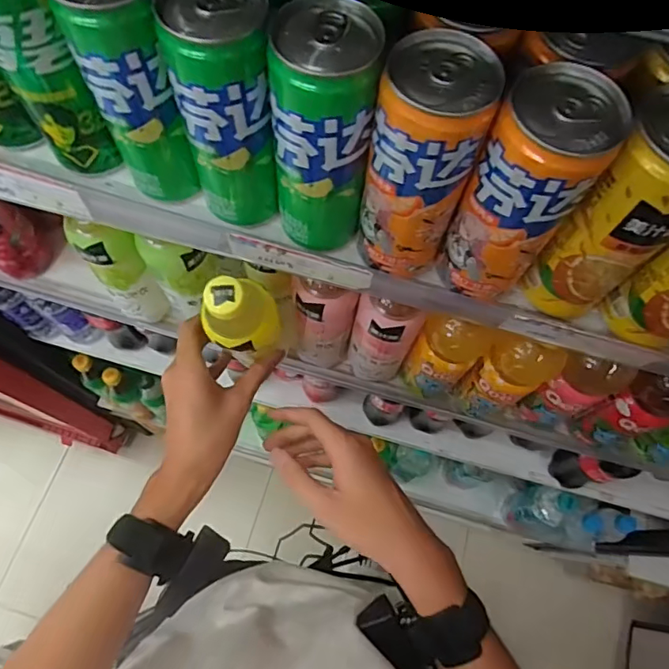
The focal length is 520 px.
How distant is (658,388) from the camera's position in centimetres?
43.5

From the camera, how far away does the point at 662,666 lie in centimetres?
123.2

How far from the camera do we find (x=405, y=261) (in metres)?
0.332

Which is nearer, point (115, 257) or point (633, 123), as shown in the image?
point (633, 123)

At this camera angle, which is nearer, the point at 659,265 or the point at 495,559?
the point at 659,265

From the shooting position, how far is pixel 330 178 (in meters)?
0.291

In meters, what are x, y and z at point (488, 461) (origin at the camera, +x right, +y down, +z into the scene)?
(0.255, 0.210, 0.855)

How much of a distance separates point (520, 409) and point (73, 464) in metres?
1.410

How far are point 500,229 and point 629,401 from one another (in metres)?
0.284

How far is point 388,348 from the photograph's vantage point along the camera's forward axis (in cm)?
51.5

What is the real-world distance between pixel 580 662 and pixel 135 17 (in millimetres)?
1583

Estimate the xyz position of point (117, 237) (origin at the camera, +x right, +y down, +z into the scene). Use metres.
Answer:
(-0.191, -0.085, 0.453)

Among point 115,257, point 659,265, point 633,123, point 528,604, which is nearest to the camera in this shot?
point 633,123

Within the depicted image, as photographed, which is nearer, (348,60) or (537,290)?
(348,60)

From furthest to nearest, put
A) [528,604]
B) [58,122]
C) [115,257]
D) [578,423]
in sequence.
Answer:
[528,604]
[578,423]
[115,257]
[58,122]

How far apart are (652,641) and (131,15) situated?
1652 mm

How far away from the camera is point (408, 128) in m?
0.236

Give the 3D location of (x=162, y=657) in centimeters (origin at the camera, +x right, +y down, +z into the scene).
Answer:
(-14.6, 27.5, 43.9)

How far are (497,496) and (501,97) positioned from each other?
40.53 inches

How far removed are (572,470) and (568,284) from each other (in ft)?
1.816

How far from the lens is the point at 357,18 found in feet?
0.795

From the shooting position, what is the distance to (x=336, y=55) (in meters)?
0.240

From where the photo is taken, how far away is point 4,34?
0.270m
